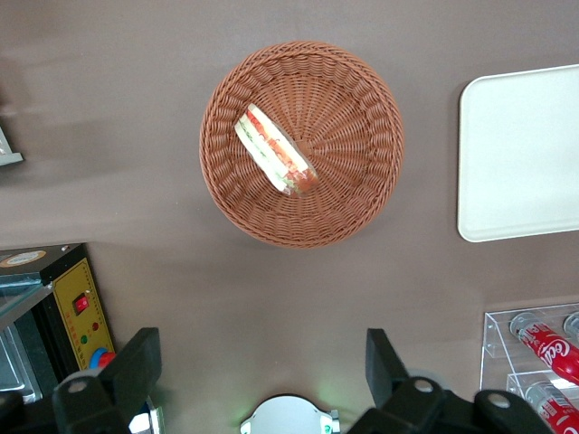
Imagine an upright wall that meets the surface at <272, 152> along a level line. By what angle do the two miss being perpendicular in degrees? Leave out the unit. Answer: 46
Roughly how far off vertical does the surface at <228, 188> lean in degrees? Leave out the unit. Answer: 30
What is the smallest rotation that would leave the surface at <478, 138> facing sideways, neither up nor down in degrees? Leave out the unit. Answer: 89
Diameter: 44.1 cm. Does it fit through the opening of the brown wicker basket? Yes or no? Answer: No.
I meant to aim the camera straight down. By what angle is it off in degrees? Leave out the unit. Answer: 17
